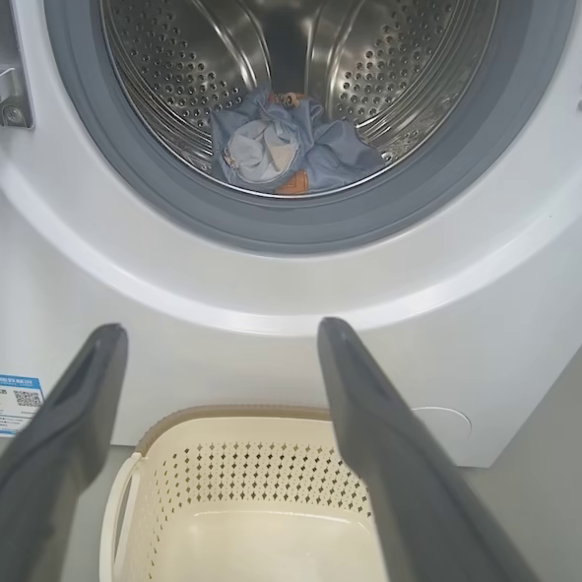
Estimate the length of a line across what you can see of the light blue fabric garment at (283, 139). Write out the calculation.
True span ~ 14.6 cm
Edges: (213, 141), (359, 138)
Apparent span = sqrt((359 - 213)**2 + (141 - 138)**2) = 146 px
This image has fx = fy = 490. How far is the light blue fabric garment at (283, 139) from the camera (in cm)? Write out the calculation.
Distance from the camera = focal length * true span / apparent span = 490 * 14.6 / 146 = 49.0 cm
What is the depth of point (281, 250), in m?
0.40
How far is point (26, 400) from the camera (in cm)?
49.8
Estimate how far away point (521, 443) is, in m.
0.58
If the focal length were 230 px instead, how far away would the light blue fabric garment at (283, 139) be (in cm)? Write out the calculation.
Distance from the camera = focal length * true span / apparent span = 230 * 14.6 / 146 = 23.0 cm
